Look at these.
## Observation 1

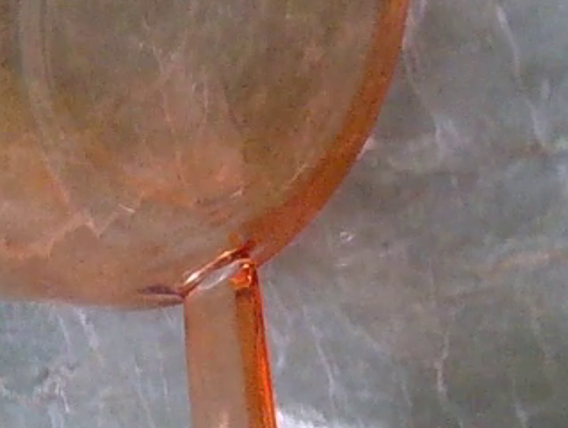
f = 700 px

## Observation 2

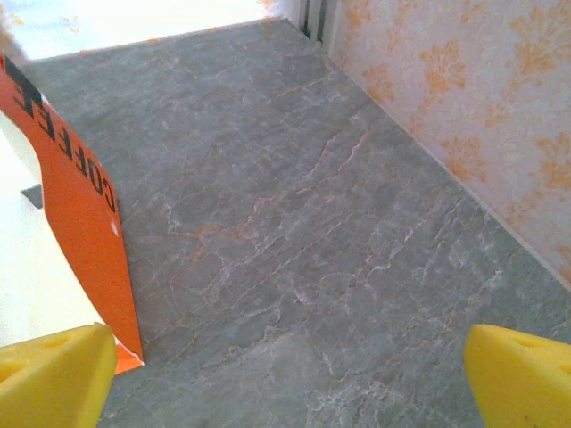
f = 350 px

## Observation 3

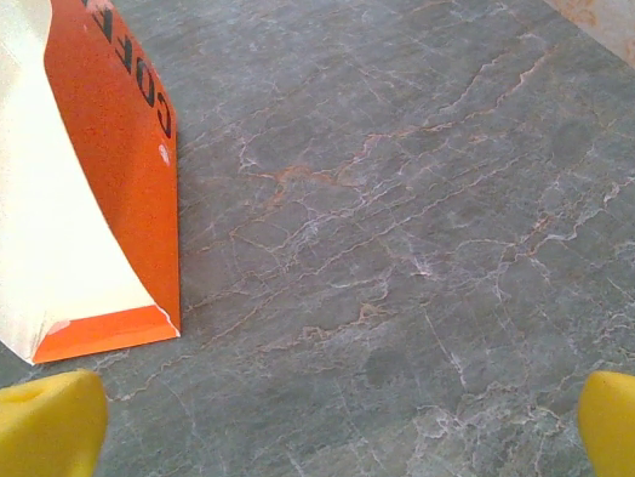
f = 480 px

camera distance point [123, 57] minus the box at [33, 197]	5.7 cm
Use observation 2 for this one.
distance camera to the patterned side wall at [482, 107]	31.1 cm
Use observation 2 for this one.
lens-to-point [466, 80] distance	31.7 cm
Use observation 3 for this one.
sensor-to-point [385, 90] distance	26.2 cm
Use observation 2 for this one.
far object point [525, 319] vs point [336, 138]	Point [336, 138]
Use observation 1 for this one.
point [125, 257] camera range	13.7 cm
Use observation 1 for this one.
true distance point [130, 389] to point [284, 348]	3.8 cm
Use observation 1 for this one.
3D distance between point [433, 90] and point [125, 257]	6.7 cm
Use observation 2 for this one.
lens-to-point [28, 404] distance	6.4 cm
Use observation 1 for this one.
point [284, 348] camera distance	12.1 cm
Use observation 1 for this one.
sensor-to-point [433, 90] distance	10.8 cm
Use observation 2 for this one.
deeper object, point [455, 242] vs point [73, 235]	Point [455, 242]
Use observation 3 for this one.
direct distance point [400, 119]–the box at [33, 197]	17.2 cm
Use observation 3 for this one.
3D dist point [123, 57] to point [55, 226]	8.7 cm
